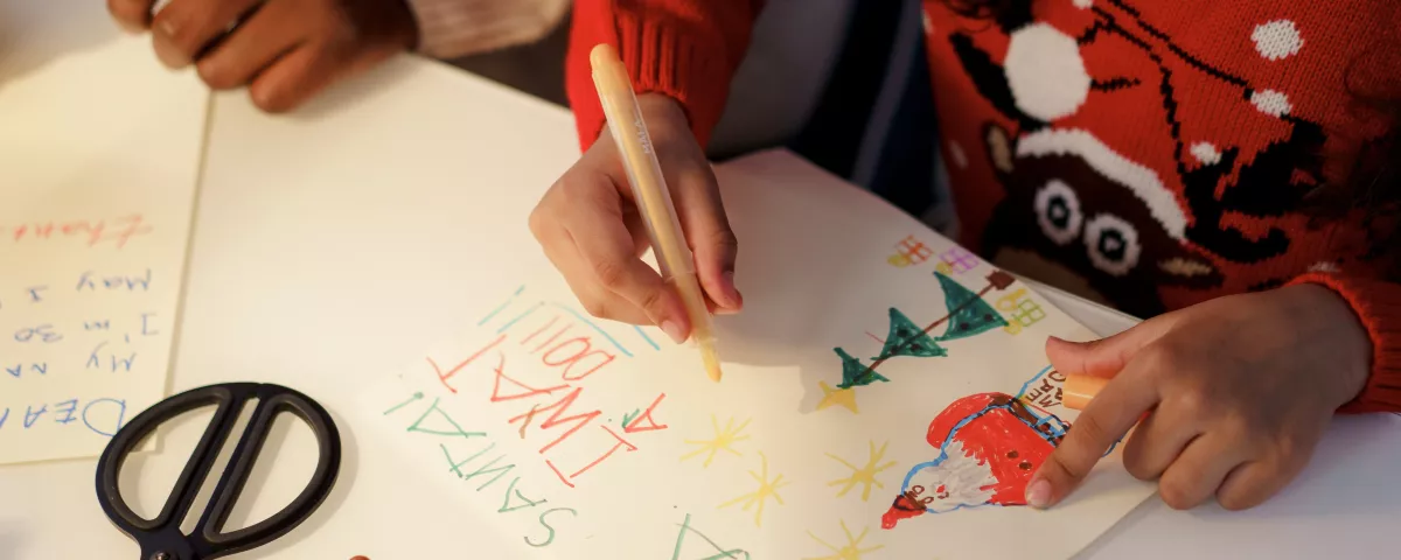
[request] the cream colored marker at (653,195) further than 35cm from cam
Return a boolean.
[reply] true
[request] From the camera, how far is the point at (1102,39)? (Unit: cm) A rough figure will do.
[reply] 59cm, roughly.
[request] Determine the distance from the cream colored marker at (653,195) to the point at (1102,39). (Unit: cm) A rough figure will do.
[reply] Looks like 24cm.
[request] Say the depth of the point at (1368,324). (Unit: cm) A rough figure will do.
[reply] Its depth is about 49cm.
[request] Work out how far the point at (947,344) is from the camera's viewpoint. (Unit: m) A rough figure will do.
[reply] Approximately 0.52m.
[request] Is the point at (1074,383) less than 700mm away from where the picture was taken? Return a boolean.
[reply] true
